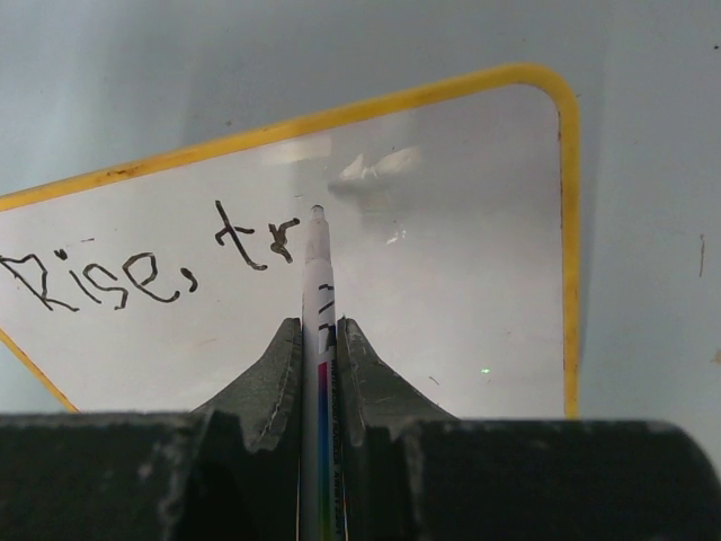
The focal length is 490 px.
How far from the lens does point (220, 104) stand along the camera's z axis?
15.50 inches

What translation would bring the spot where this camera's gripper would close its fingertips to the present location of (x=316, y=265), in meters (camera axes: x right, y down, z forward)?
(-0.002, -0.019, 0.004)

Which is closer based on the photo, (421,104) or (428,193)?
(421,104)

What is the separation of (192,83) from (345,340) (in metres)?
0.364

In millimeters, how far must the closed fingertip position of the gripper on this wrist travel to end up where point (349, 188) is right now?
61

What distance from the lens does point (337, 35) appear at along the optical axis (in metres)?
0.378

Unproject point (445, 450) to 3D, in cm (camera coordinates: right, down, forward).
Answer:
(0.6, 1.3, 3.6)

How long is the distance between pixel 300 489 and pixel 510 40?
341mm

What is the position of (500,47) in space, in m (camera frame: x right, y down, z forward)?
(0.097, -0.155, 0.344)

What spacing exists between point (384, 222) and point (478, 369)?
9.3cm

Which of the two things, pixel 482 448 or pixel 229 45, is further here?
pixel 229 45

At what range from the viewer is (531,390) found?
245 millimetres

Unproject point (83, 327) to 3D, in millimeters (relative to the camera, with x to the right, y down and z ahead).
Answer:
(-146, 30, 245)

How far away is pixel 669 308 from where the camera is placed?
29.2 cm

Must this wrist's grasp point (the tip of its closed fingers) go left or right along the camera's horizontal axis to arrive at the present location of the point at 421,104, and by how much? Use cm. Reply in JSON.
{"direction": "right", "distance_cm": 3.2}

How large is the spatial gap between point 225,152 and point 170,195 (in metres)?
0.033

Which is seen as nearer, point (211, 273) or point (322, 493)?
point (322, 493)

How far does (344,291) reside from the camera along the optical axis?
215mm

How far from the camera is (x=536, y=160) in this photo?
0.172m

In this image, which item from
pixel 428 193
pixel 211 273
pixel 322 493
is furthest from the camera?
pixel 211 273

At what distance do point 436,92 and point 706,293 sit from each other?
22.6 cm

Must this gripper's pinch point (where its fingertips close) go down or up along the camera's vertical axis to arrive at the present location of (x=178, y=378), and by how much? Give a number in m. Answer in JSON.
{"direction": "down", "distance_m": 0.042}

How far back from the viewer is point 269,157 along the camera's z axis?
179 millimetres

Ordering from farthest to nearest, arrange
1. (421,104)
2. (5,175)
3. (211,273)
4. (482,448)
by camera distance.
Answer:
(5,175), (211,273), (421,104), (482,448)

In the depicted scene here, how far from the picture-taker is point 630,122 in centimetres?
31.5

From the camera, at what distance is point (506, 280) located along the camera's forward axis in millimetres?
205

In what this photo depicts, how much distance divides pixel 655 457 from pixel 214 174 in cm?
17.6
